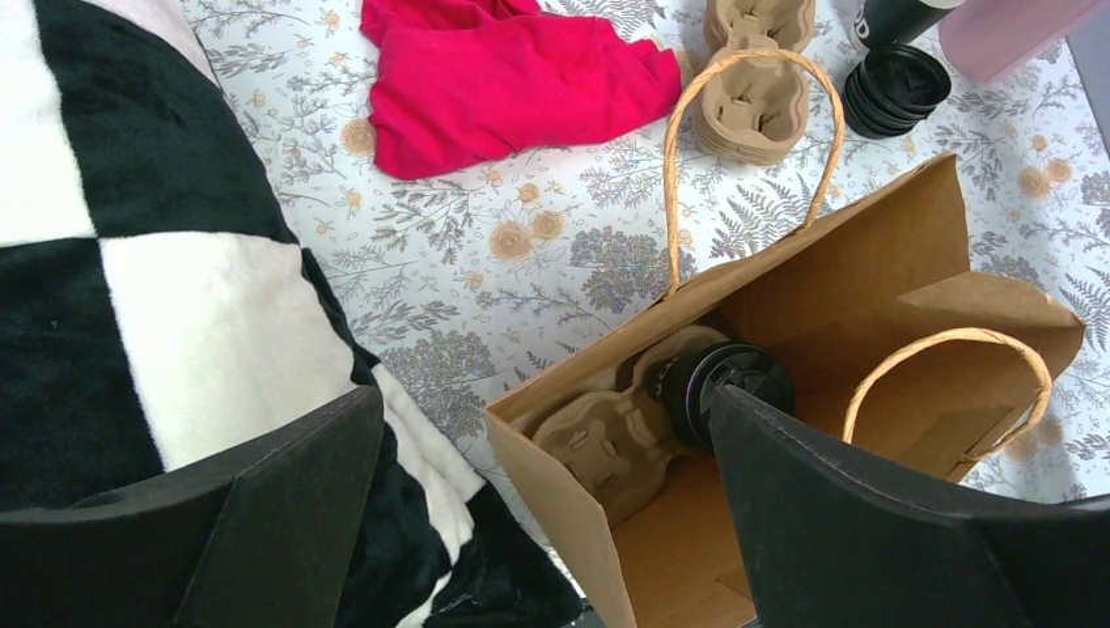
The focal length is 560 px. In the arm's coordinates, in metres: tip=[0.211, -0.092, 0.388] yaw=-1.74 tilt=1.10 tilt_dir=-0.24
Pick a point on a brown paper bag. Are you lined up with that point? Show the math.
Brown paper bag: pixel (865, 281)
Where the gripper would land if it went straight down: (498, 431)
Offset right in the image: about 0.206 m
Offset up in the image: about 0.080 m
Image right, in the arm's axes = (cos(yaw), sin(yaw)) = (cos(-1.74), sin(-1.74)) = (-0.168, -0.986)
Image up, in the arm's axes = (-sin(yaw), cos(yaw)) = (0.986, -0.168)
Move = offset right * image right + offset up * image up = 0.206 * (-0.168, -0.986) + 0.080 * (0.986, -0.168) = (0.044, -0.217) m
Target = tip + move = (0.211, -0.092) + (0.044, -0.217) = (0.255, -0.309) m
Length of the move = sqrt(0.044^2 + (-0.217)^2) = 0.221 m
Lined up (within 0.02 m)? 0.221 >= 0.02, so no
